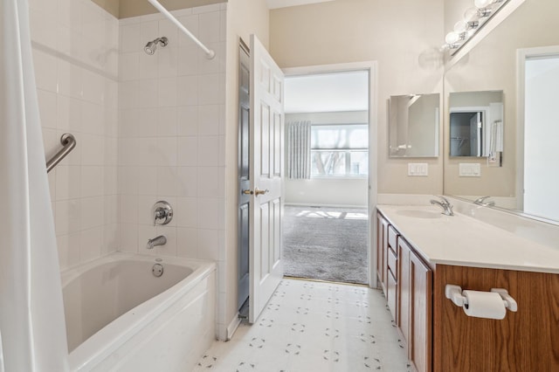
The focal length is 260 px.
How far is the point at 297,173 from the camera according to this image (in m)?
7.23

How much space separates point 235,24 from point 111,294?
1937 millimetres

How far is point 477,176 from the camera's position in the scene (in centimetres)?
183

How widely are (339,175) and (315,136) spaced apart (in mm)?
1247

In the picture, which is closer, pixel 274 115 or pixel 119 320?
pixel 119 320

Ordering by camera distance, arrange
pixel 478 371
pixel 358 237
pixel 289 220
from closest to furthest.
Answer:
1. pixel 478 371
2. pixel 358 237
3. pixel 289 220

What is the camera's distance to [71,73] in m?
1.52

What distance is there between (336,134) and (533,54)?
5893 mm

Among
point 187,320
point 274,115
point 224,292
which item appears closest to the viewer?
point 187,320

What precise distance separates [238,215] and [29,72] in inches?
54.4

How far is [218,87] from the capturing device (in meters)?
1.63

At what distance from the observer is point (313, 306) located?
208 centimetres

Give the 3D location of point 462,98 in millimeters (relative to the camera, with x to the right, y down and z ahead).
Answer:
(1418, -680, 2008)

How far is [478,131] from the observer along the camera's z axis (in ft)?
6.03

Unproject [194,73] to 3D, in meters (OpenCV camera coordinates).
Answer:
(-0.55, -0.72, 1.67)

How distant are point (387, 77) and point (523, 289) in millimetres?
1963

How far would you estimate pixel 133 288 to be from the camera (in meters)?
1.69

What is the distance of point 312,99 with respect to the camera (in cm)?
574

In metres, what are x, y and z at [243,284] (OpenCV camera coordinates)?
(-0.29, 0.78, 2.06)

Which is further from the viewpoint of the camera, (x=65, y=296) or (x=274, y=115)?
(x=274, y=115)

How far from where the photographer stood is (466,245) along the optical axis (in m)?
1.13

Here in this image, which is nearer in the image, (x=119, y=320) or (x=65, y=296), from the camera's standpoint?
(x=119, y=320)

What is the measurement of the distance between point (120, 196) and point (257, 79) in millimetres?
1268
